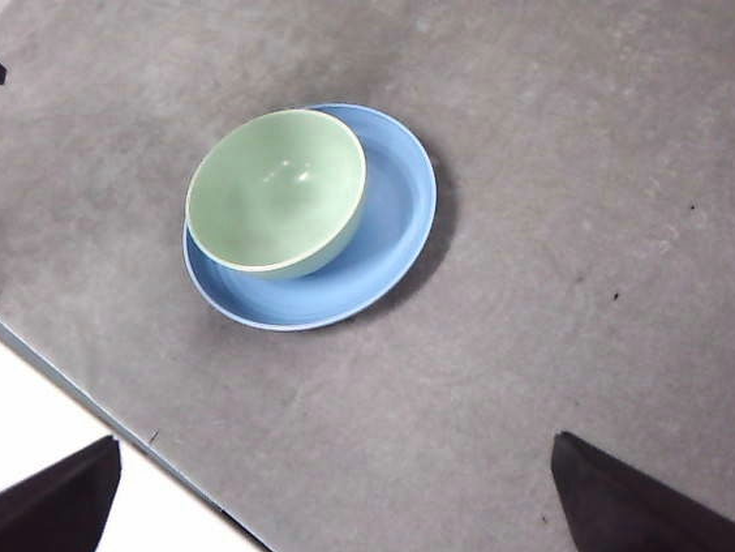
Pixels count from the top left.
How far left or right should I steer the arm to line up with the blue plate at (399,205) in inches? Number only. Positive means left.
-2
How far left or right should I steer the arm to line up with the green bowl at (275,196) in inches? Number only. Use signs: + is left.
+2
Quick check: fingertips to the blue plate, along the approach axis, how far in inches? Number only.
13
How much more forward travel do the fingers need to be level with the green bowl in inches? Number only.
15
